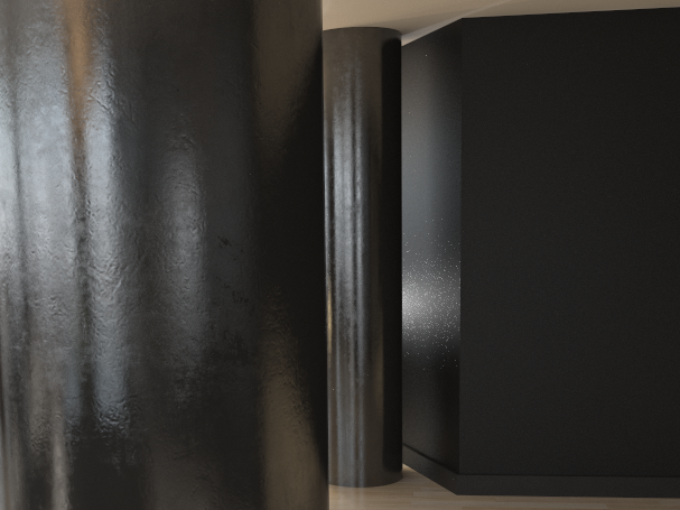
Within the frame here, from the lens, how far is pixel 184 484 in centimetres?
209

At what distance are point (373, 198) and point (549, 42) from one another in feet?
4.22

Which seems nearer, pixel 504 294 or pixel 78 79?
pixel 78 79

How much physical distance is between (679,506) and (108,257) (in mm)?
4526

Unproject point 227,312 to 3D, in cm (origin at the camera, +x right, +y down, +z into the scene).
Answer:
(-24, 12, 214)

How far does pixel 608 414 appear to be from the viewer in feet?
19.0

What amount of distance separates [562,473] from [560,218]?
4.87 feet

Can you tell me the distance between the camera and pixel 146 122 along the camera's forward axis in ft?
6.69

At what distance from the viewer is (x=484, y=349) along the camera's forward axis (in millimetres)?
5816

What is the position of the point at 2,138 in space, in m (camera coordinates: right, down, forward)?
(-0.69, -0.24, 2.02)

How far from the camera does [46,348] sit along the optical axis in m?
2.01

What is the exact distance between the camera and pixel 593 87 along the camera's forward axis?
18.8ft

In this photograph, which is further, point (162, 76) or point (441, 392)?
point (441, 392)

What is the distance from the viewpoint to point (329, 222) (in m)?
6.02

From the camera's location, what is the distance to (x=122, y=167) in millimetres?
2022

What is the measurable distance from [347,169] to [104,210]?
13.1ft

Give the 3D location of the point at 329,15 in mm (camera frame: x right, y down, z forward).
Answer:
(-63, -1291, 5579)

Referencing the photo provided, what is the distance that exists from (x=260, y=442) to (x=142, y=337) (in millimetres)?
380

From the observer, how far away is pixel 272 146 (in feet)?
7.32

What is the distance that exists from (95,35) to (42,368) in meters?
0.68

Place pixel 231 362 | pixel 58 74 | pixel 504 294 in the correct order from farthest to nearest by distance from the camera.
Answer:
pixel 504 294 → pixel 231 362 → pixel 58 74

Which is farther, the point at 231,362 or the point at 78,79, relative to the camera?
the point at 231,362

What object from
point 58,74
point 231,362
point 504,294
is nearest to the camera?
point 58,74
